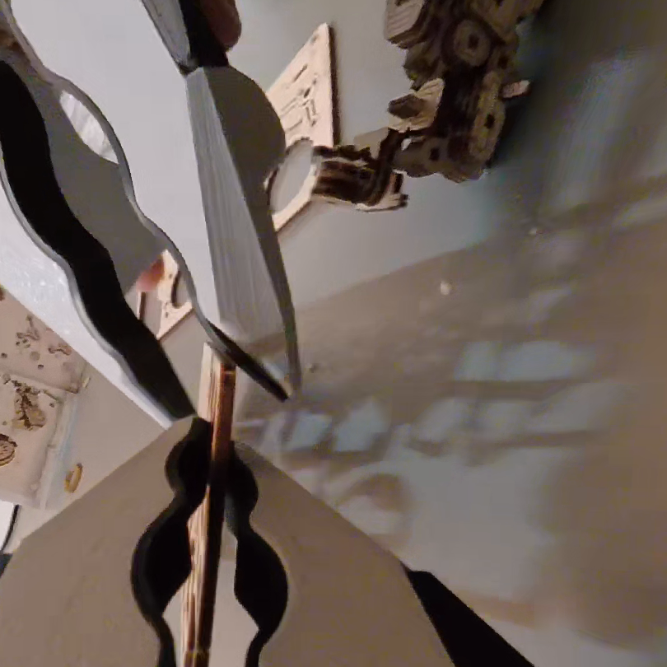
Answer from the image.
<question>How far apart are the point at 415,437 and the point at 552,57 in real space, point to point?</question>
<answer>4.4 inches</answer>
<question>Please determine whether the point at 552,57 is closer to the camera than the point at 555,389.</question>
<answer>no</answer>
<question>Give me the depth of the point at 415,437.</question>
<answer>8.0 inches</answer>
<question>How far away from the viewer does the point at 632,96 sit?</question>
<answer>7.8 inches</answer>
